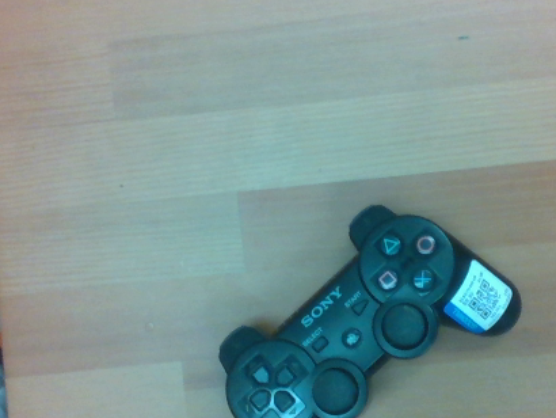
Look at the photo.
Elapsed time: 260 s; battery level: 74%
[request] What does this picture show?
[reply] A black Sony game controller with a QR code sticker on one grip lies on a light wooden surface.
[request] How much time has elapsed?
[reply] The elapsed time is 260 s.
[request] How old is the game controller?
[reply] I can't tell its age from the photo.
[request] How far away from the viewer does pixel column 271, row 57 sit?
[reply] 0.437 m
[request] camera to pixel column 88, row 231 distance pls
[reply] 0.440 m
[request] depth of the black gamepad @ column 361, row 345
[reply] 0.387 m
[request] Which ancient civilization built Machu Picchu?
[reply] The Inca built Machu Picchu.
